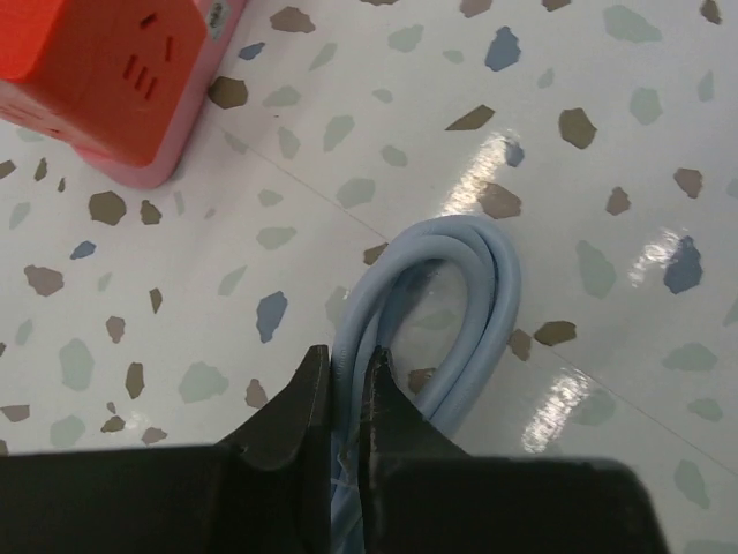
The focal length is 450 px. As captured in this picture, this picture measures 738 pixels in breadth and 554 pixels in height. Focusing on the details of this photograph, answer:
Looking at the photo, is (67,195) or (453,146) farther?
(67,195)

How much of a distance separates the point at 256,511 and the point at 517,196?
0.136 metres

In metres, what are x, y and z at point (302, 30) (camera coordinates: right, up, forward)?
(-0.031, 0.105, 0.188)

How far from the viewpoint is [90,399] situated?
0.177 meters

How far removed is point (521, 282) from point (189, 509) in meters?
0.134

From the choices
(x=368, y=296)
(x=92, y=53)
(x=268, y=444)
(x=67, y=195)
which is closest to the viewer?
(x=268, y=444)

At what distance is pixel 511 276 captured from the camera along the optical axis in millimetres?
155

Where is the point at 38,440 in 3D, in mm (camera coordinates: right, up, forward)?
(-135, -64, 178)

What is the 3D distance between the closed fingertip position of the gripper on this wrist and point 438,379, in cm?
3.0

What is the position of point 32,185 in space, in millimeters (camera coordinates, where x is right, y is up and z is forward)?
(-152, 42, 197)

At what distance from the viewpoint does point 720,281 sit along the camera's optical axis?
14.7 cm

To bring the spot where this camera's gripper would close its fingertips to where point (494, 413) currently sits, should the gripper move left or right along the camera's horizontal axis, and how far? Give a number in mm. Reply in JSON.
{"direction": "right", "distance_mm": 48}

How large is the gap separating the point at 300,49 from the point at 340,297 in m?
0.106

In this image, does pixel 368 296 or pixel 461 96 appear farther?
pixel 461 96

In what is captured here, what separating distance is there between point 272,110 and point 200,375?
0.360 feet

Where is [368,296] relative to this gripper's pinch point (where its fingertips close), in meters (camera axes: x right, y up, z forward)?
(0.006, 0.019, 0.000)

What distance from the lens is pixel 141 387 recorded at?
0.572 ft

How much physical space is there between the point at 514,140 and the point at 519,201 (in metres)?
0.024

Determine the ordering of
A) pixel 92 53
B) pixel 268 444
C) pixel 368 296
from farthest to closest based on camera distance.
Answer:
pixel 368 296
pixel 92 53
pixel 268 444

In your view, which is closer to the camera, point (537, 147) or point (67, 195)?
point (537, 147)

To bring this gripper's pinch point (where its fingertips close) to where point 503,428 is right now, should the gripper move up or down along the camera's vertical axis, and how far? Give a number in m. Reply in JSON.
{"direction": "down", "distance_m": 0.026}

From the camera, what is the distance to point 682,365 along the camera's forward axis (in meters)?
0.145

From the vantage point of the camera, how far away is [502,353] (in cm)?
15.3

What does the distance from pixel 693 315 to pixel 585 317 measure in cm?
3.4

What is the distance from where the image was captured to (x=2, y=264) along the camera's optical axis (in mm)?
193

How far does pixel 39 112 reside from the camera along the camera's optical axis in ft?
0.386

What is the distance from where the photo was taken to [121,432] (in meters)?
0.173
